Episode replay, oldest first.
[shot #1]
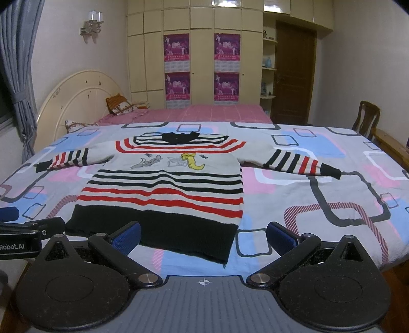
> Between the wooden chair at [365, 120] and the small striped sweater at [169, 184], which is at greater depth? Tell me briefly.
Probably the wooden chair.
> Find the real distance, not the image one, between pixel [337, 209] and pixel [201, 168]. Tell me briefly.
Looks like 37.8 cm.
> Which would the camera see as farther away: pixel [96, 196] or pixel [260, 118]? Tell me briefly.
Pixel [260, 118] is deeper.
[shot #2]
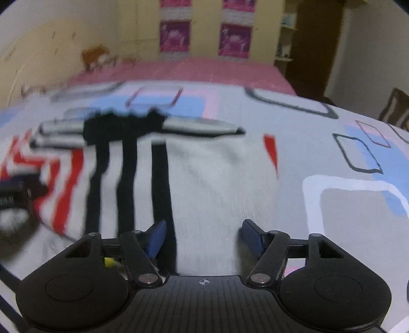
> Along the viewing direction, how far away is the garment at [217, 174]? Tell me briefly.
Close to 21.1 cm.
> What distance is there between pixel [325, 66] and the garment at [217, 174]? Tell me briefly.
My estimate is 323.4 cm.
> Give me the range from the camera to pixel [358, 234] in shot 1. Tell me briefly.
Somewhere near 30.0 cm.
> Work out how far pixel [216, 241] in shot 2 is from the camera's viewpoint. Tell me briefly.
Looks like 15.7 cm.
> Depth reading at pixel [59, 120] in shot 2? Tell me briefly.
That's 29.8 cm.
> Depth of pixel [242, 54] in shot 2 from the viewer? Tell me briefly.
Roughly 196.3 cm.
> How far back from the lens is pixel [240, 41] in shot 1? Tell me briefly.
Estimated at 220.4 cm.
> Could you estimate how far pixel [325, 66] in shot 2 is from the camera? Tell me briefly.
Its depth is about 219.1 cm.
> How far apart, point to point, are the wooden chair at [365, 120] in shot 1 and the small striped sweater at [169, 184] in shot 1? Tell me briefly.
approx 255.8 cm
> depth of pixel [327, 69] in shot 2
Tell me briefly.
It's roughly 222.3 cm from the lens.
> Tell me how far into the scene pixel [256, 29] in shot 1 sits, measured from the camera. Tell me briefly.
The camera is 207.4 cm from pixel [256, 29] in shot 1.
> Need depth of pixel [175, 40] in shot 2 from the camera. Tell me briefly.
185.6 cm from the camera.
